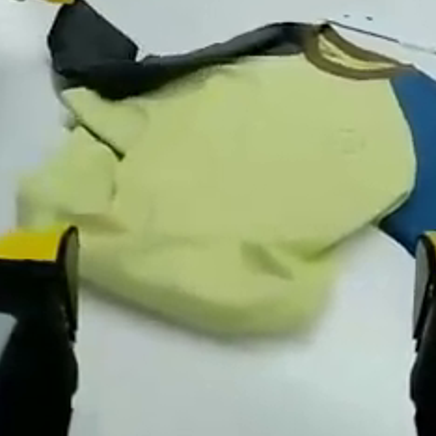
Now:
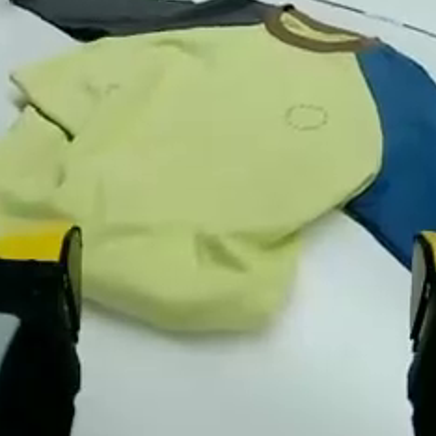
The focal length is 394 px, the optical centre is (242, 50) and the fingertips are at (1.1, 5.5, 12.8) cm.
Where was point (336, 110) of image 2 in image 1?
[372, 133]
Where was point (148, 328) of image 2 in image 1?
[195, 332]
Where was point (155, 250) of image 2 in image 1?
[204, 259]
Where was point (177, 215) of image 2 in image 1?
[225, 227]
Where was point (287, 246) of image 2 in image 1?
[327, 257]
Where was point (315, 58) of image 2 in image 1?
[353, 85]
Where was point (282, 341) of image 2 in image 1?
[318, 345]
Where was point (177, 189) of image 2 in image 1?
[224, 205]
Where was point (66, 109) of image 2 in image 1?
[116, 130]
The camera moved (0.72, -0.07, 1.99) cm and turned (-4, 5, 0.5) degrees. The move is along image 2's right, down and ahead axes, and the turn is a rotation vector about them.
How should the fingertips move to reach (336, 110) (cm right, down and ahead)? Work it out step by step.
Same point in image 1: (372, 133)
Lens distortion: small
Corrected for the turn = (372, 133) rotated by (4, -5, -0.5) degrees = (334, 102)
Parallax in y = 102 - 110 = -8 px, too small to triangulate
Estimated depth: about 29.6 cm
Right of the camera: about 7.3 cm
Down from the camera: about 4.7 cm
Offset = (right, down, depth) - fingertips = (7.3, 4.7, 29.6) - (1.1, 5.5, 12.8) = (6.2, -0.8, 16.8) cm
Would the fingertips close on that exact spot? no
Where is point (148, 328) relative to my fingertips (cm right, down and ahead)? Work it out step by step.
Same point in image 1: (195, 332)
Lens distortion: large, but it has little effect on this depth
Corrected for the turn = (195, 332) rotated by (4, -5, -0.5) degrees = (165, 296)
Parallax in y = 296 - 328 = -32 px
Pixels from centre = 296 - 50 = 246 px
Depth = (focal length * move down - pixels from centre * move ahead) / parallax = (394 * (-0.07) - 246 * 1.99) / (-32) = (-27.58 - 489.54) / (-32) = -517.12 / (-32) = 16.2 cm
Right of the camera: about -4.9 cm
Down from the camera: about 14.4 cm
Offset = (right, down, depth) - fingertips = (-4.9, 14.4, 16.2) - (1.1, 5.5, 12.8) = (-6.0, 8.9, 3.4) cm
Would the fingertips close on that exact spot? no
